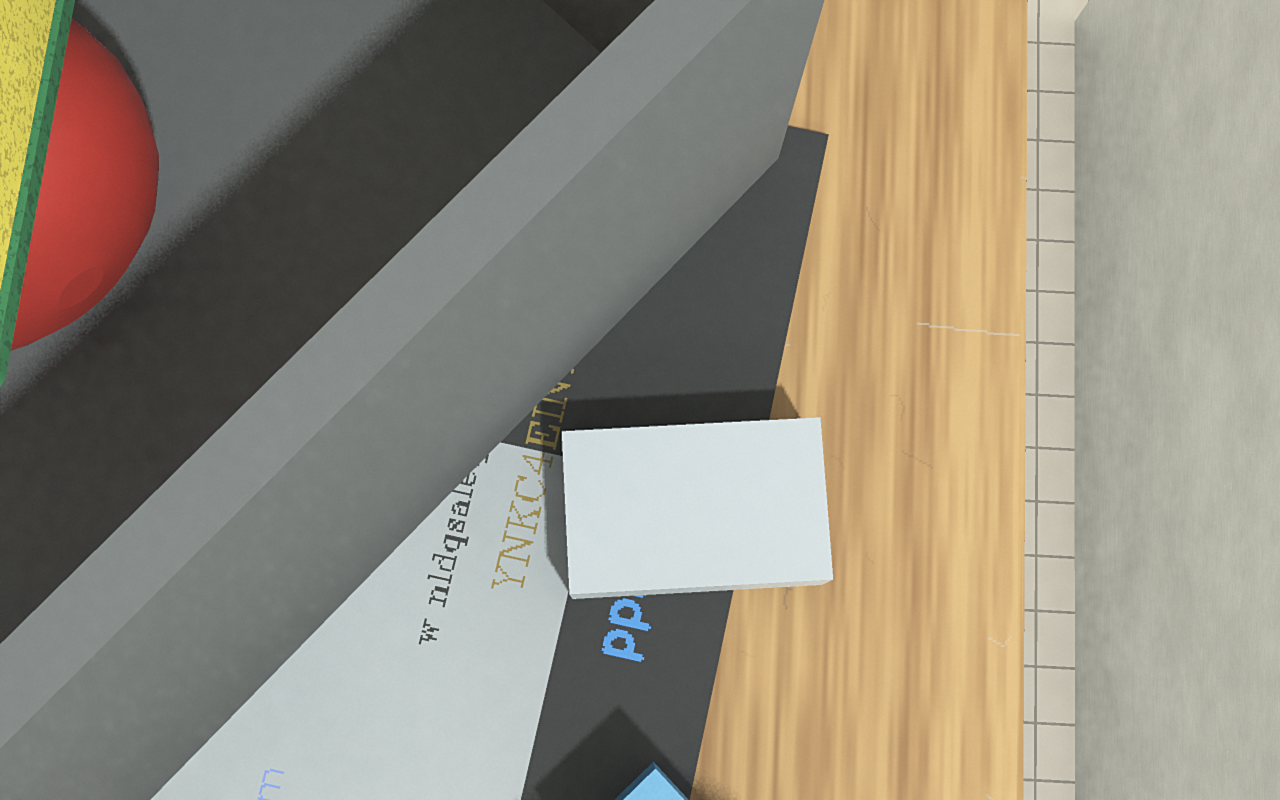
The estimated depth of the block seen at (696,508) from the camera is 0.32 metres.
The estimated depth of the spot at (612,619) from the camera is 0.33 metres.
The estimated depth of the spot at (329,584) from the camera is 0.31 metres.
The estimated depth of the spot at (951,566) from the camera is 0.34 metres.
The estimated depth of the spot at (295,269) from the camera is 0.34 metres.
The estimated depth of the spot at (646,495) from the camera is 0.32 metres.
